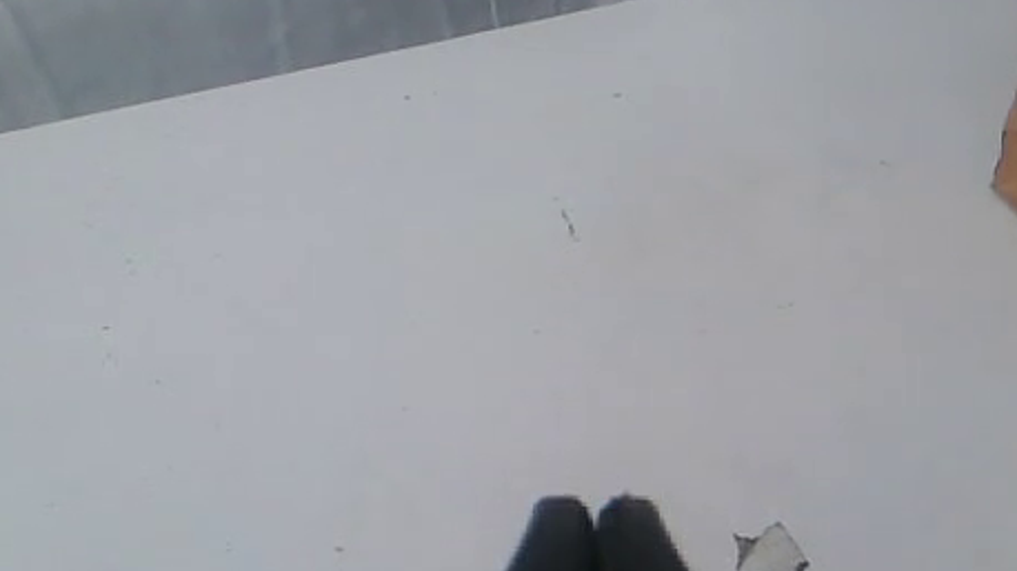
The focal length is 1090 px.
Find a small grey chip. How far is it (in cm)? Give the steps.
Pixel: (767, 556)
Opposite edges: (739, 555), (801, 550)
Size in pixels = √((801 - 739)² + (555 - 550)²) = 62 px
True size ≈ 1.8 cm
Depth = focal length × true size / size in pixels = 1090 × 1.8 / 62 = 31.6 cm
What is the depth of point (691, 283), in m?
0.45
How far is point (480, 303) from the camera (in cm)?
45.6
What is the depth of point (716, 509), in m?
0.34
